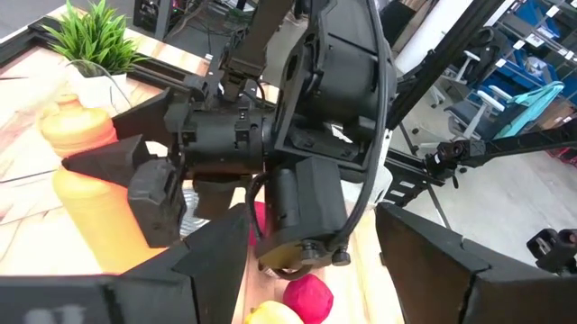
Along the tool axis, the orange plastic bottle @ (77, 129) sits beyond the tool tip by 7.7 centimetres.
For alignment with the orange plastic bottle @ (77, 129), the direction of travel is left.
